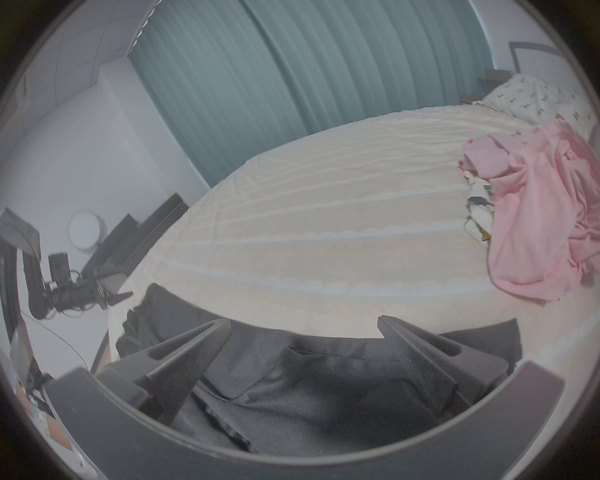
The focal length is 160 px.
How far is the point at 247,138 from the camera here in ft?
4.732

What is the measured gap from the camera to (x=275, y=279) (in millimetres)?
201

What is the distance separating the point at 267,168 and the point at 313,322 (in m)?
0.686

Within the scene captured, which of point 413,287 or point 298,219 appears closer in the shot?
point 413,287

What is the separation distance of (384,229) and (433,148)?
0.287 metres

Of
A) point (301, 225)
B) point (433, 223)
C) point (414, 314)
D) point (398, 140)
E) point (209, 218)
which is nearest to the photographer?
point (414, 314)

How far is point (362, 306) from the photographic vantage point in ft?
0.446

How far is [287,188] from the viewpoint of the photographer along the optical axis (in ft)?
1.309

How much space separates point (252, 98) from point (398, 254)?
167.4 centimetres

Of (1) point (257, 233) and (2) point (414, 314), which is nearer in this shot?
(2) point (414, 314)

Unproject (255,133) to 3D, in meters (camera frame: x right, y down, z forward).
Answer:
(-0.438, -1.038, 1.378)

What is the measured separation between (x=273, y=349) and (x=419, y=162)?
1.232 feet

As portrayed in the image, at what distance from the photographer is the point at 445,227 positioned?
0.481 feet

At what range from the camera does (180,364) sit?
0.143 ft

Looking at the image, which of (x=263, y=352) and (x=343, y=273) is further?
(x=343, y=273)

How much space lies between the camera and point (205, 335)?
0.209 ft

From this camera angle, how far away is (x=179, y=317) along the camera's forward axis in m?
0.207

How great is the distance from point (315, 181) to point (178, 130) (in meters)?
2.385

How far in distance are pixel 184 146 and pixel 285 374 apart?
264.1 cm

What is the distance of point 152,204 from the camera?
5.229ft

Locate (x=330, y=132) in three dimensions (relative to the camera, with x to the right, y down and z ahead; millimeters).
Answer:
(168, -600, 792)

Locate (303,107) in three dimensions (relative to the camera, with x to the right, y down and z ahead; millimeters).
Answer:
(29, -1058, 1067)

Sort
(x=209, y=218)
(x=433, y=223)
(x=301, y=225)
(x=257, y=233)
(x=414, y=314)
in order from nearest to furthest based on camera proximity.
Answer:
(x=414, y=314)
(x=433, y=223)
(x=301, y=225)
(x=257, y=233)
(x=209, y=218)
